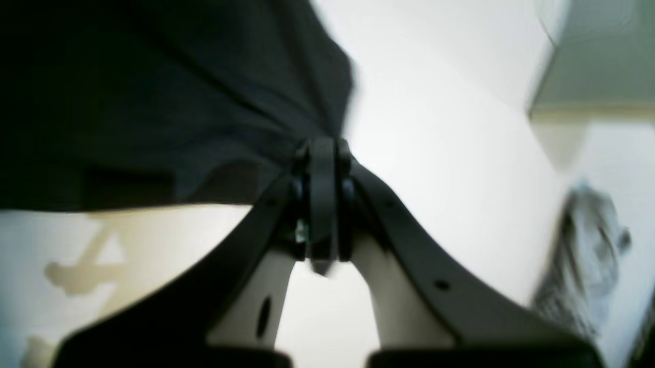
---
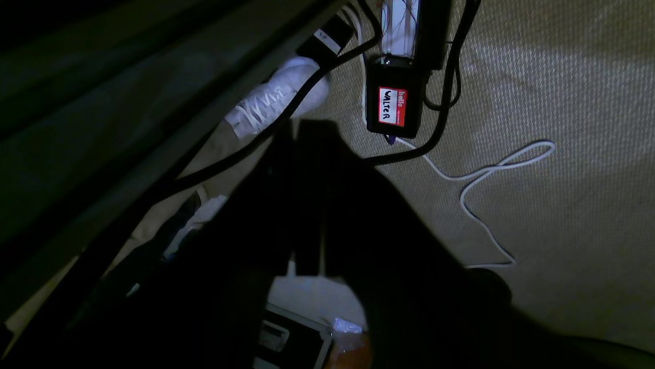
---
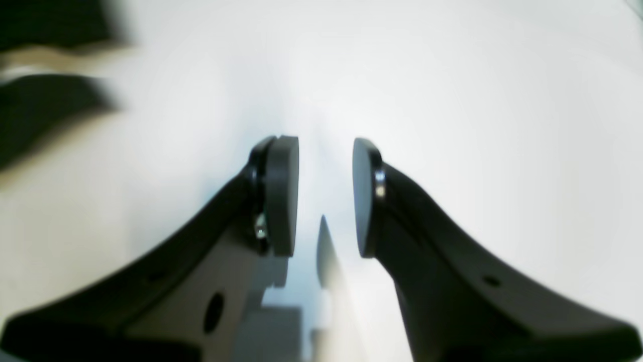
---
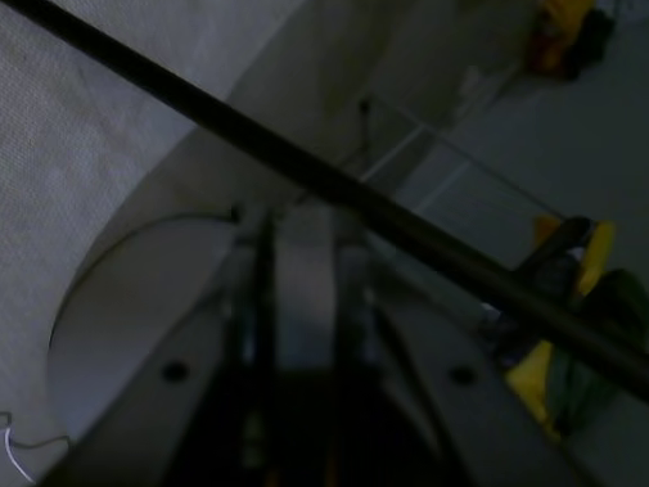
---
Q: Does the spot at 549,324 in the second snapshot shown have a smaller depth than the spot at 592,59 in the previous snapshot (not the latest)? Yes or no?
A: No.
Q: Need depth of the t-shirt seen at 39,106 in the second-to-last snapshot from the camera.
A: 19.0cm.
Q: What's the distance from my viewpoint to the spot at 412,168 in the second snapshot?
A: 85.1cm.
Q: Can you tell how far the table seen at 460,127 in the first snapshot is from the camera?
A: 33.3cm.
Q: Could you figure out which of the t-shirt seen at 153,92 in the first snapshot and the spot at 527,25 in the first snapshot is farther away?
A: The spot at 527,25 in the first snapshot.
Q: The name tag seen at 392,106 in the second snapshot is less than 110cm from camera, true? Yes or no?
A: Yes.
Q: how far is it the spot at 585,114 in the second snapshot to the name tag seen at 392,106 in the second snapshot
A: 33.5cm.
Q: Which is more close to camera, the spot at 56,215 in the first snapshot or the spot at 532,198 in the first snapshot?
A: The spot at 56,215 in the first snapshot.
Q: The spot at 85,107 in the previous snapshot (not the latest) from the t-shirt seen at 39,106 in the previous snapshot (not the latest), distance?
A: 2.9cm.
